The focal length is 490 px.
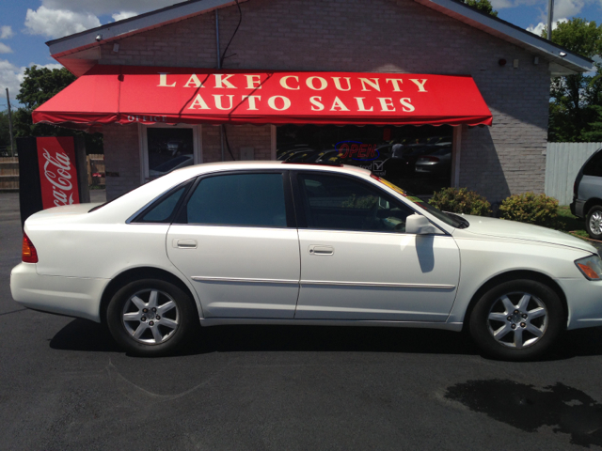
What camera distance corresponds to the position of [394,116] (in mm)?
8781

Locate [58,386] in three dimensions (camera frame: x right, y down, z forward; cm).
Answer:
(-182, 121, 369)

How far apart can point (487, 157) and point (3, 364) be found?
31.2 feet

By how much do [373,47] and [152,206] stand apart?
7368mm

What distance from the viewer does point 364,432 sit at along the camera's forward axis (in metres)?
3.05

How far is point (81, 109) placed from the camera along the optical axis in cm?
822

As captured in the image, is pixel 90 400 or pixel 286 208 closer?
pixel 90 400

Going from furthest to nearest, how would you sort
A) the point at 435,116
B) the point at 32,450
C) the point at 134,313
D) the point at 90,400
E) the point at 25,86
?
1. the point at 25,86
2. the point at 435,116
3. the point at 134,313
4. the point at 90,400
5. the point at 32,450

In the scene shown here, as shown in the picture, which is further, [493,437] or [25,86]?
[25,86]

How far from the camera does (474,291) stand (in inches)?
158

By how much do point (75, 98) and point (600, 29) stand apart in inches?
1504

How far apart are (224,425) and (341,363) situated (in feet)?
4.09

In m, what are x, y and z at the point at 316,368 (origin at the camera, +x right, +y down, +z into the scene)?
(0.12, 1.15, 3.95)

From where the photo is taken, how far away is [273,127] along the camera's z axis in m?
10.0

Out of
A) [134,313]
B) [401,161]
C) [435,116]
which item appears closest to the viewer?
[134,313]

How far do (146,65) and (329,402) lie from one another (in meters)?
8.21

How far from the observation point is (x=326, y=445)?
2918mm

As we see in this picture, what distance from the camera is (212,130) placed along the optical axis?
9820mm

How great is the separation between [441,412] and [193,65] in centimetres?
840

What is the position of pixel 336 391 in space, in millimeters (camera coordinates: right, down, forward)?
(256, 1206, 3570)

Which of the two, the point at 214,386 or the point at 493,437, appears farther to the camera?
the point at 214,386

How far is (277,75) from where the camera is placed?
31.5ft

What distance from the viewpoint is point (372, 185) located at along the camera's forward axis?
13.8 feet
